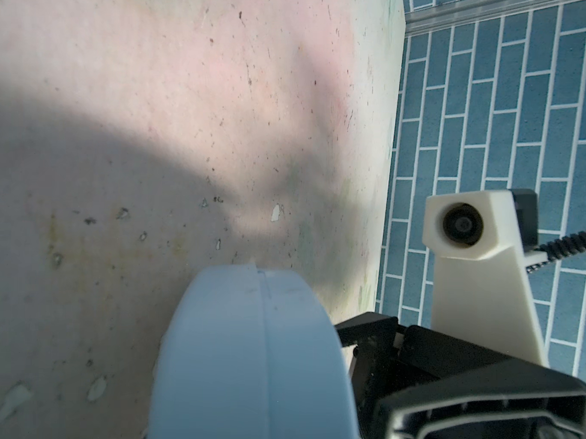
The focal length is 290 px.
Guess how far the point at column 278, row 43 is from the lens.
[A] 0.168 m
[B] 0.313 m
[A]
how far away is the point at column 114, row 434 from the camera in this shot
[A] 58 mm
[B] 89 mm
[B]
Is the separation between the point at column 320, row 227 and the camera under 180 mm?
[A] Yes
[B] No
[B]
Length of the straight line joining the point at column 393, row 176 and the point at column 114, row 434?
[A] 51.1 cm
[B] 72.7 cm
[B]
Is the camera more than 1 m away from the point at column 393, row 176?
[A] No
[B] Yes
[A]
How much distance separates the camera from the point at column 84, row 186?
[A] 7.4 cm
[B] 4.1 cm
[A]
